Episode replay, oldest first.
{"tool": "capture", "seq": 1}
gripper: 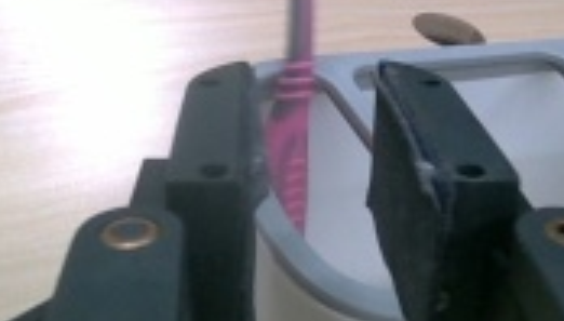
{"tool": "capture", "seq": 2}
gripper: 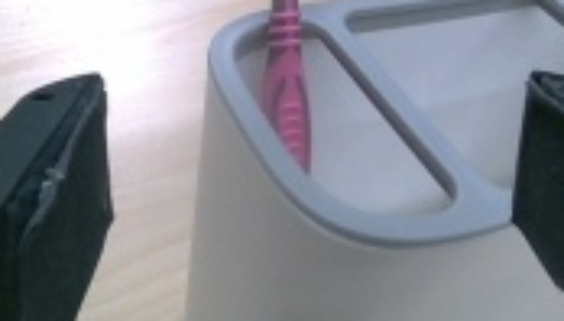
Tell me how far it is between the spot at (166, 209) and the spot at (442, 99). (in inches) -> 4
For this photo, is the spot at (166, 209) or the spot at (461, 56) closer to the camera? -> spot at (461, 56)
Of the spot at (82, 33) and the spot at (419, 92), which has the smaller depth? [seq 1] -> spot at (419, 92)
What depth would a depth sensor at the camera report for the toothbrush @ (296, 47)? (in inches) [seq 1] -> 6
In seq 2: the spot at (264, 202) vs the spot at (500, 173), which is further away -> spot at (500, 173)
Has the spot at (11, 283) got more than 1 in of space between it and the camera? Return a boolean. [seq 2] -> True
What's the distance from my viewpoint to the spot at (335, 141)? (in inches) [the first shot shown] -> 7
